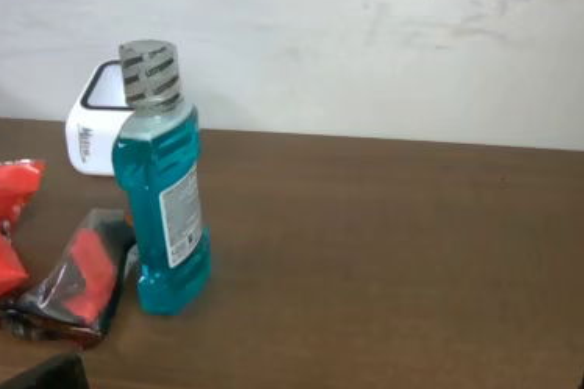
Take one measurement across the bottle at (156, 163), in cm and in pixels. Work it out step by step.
Physical size ≈ 17.5 cm
Edges: (146, 42), (170, 312)
Apparent size = √((170 - 146)² + (312 - 42)²) = 271 px
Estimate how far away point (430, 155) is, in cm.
59.2
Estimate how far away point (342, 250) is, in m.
0.423
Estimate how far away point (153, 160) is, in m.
0.289
